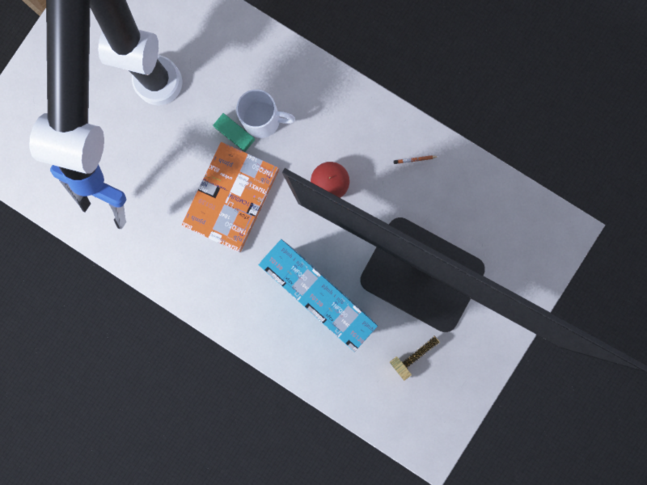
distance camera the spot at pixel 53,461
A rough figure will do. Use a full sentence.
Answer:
The distance between the lens and the spot at pixel 53,461 is 2.2 metres.
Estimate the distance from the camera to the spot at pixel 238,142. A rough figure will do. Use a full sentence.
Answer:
Relative to the camera, the spot at pixel 238,142 sits at a depth of 1.3 metres.
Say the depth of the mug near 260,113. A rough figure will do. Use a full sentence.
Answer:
Looking through the camera, the mug near 260,113 is about 1.4 metres away.
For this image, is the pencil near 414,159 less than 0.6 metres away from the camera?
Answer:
No
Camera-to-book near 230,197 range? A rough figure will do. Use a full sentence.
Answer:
The book near 230,197 has a depth from the camera of 1.3 metres.
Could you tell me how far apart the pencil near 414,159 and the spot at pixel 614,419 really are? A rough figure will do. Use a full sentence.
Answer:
The straight-line distance between the pencil near 414,159 and the spot at pixel 614,419 is 1.4 metres.
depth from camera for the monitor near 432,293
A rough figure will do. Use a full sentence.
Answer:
The z-distance from the camera to the monitor near 432,293 is 1.3 metres.
